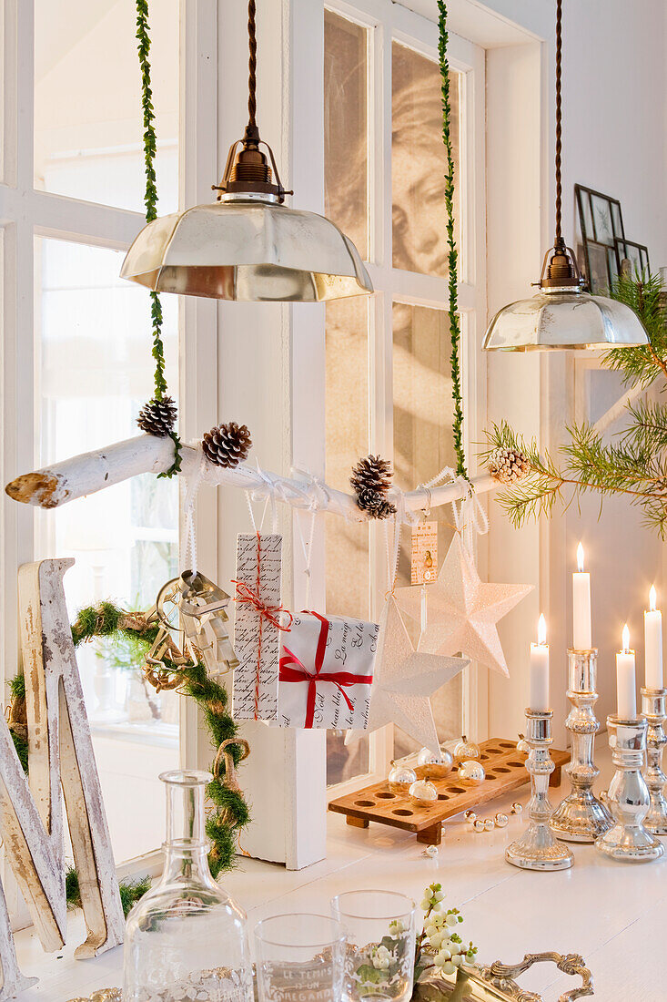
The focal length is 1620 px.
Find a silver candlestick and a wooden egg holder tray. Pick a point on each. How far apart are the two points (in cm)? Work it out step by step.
Silver candlestick: pixel (581, 763), depth ~ 195.1 cm
Wooden egg holder tray: pixel (449, 793), depth ~ 198.8 cm
Difference across the image ~ 16.3 cm
Depth difference = 198.8 - 195.1 = 3.7 cm
Straight-line distance = sqrt(difference across the image**2 + depth difference**2) = sqrt(16.3**2 + 3.7**2) = 16.7 cm
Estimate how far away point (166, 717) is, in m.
1.838
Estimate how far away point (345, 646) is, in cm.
165.4
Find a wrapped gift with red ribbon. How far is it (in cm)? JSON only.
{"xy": [327, 672], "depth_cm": 165.1}
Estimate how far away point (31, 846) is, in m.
1.486
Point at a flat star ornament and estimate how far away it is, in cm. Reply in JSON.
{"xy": [406, 681], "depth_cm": 172.9}
